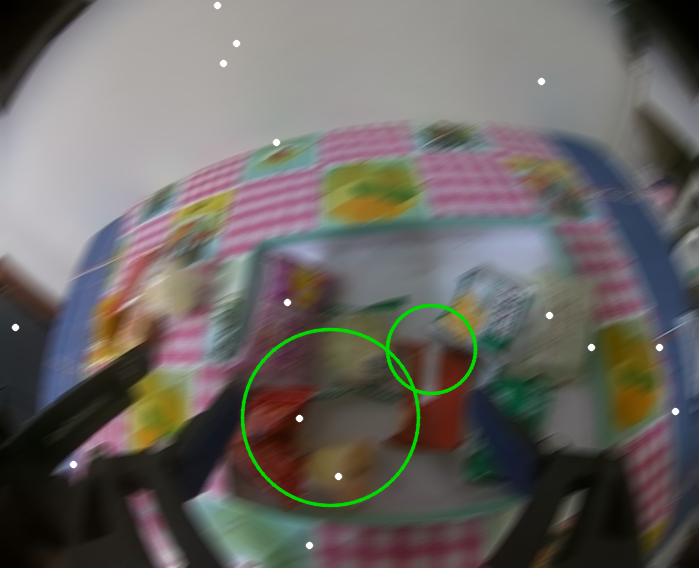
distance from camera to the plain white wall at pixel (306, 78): 26.6 cm
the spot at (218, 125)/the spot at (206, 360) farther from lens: the spot at (218, 125)
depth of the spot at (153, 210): 35.4 cm
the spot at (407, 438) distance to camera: 15.2 cm
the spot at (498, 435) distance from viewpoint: 7.6 cm
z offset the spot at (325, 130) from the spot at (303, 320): 15.0 cm
